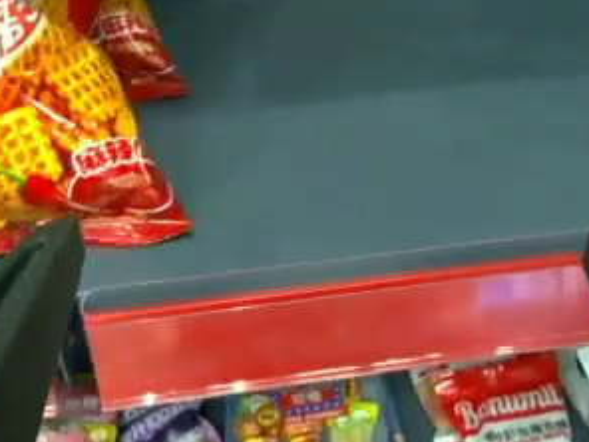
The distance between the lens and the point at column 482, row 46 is 37.2 cm.
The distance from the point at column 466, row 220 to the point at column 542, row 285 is 3.8 cm.
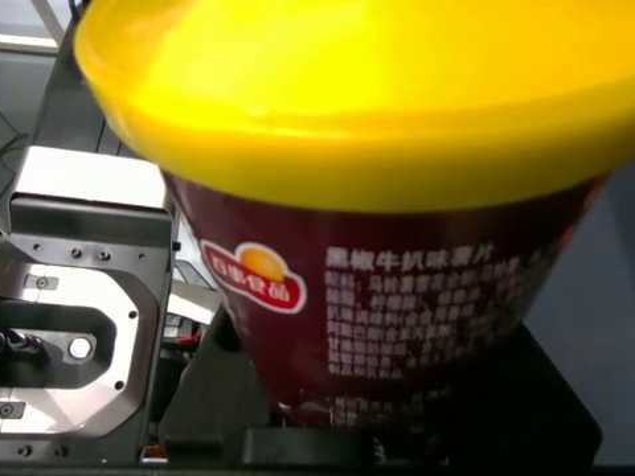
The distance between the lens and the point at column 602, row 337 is 29.8 cm.
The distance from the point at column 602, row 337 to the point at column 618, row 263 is 6.1 cm.
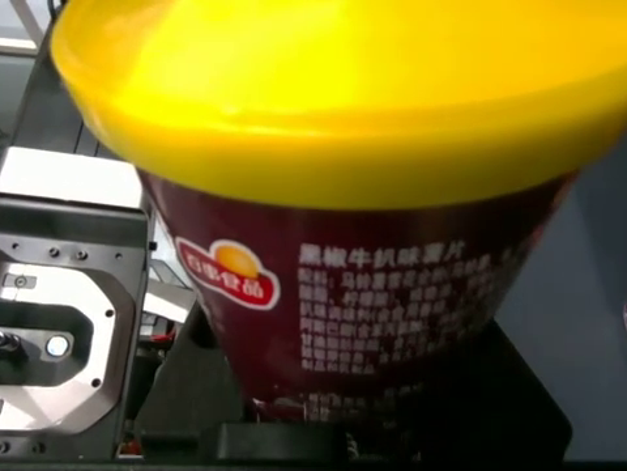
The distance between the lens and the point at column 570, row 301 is 31.9 cm.
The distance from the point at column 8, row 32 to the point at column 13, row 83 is 23.4 cm.
